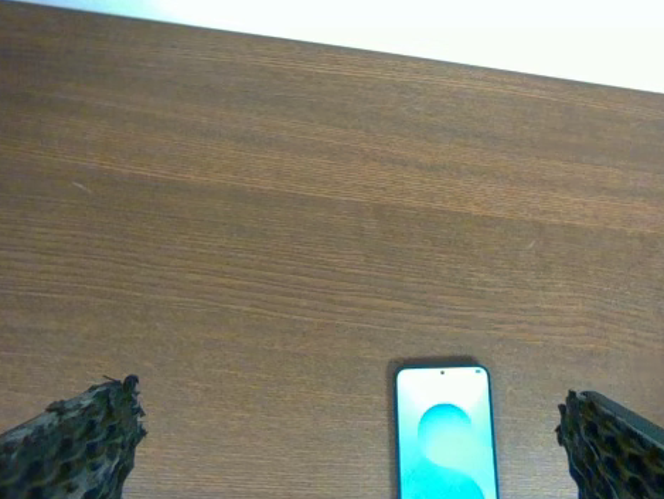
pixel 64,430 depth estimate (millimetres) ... 82
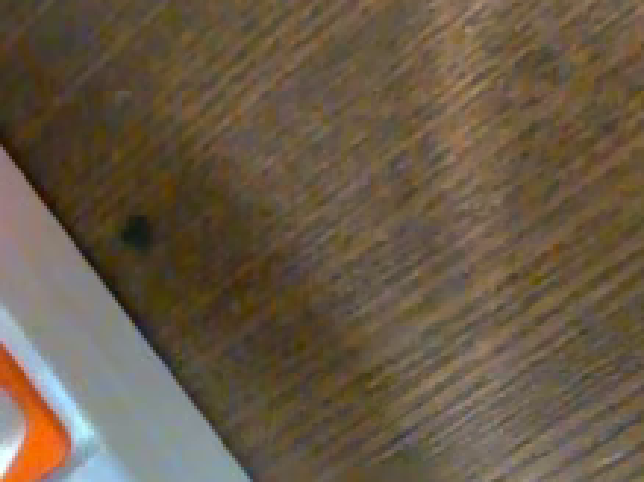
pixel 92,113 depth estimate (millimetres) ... 108
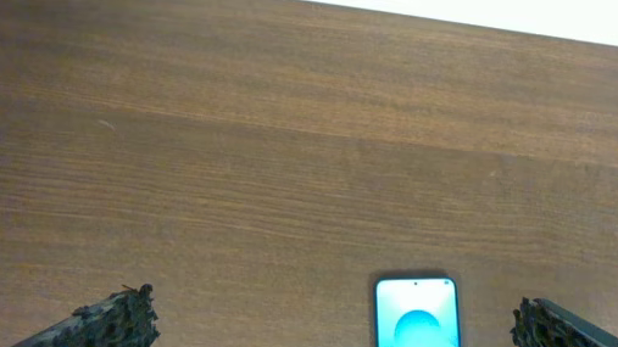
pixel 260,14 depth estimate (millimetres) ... 424
